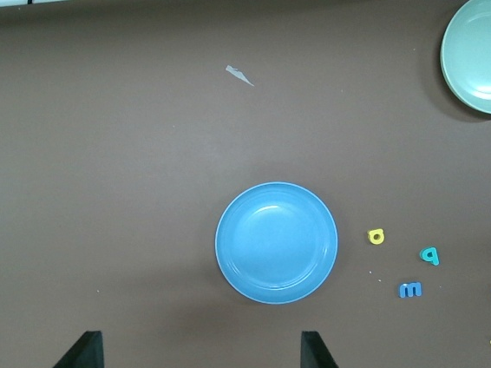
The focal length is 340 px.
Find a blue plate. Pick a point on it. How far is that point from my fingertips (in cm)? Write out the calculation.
Where the fingertips would meet: at (202, 338), depth ≈ 16.4 cm
Blue plate: at (276, 235), depth ≈ 55.7 cm
Forward = object depth − fingertip depth = 55.7 − 16.4 = 39.3 cm
Right of the fingertips ≈ 9.7 cm
Down from the fingertips ≈ -2.2 cm
Straight-line distance = √(forward² + right² + down²) = √(39.3² + 9.7² + (-2.2)²) = 40.5 cm
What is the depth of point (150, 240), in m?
0.561
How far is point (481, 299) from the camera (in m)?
0.574
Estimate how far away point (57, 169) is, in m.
0.553
